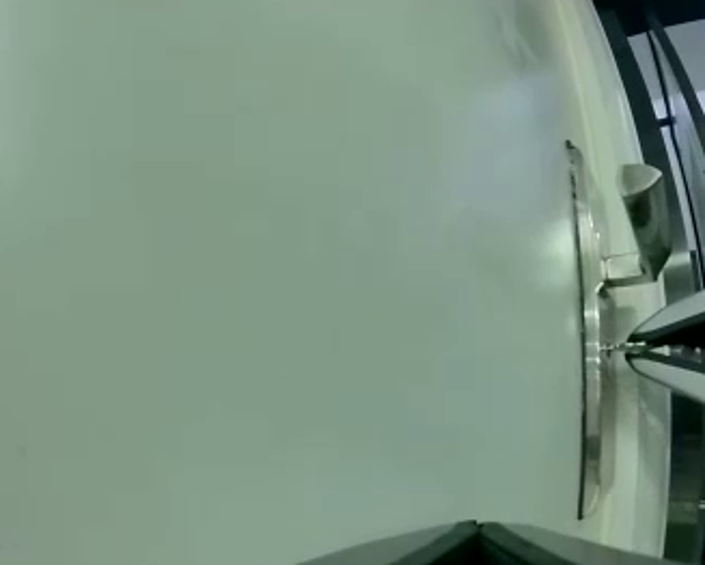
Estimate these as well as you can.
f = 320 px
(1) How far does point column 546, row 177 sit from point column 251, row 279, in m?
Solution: Around 0.214 meters.
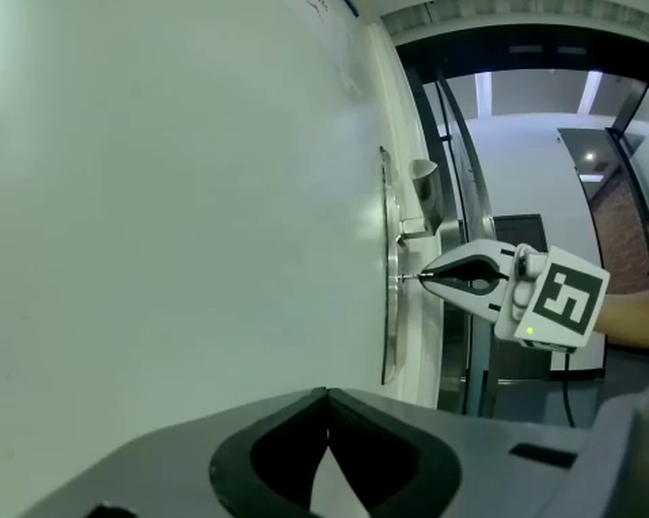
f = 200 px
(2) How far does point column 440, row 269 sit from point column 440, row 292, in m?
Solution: Around 0.028 meters.
